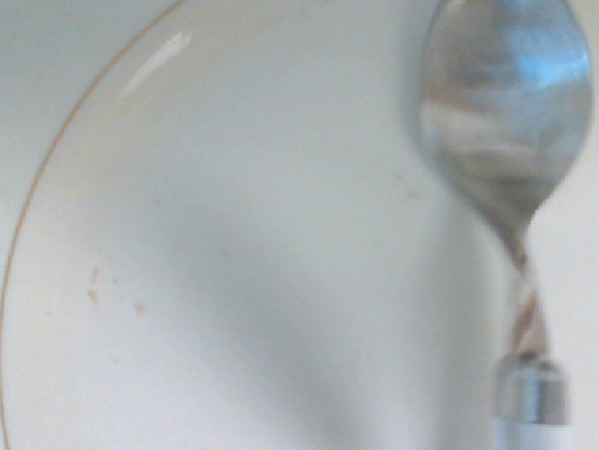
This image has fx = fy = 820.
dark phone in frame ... N.
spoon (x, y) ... (507,100)
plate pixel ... (168,306)
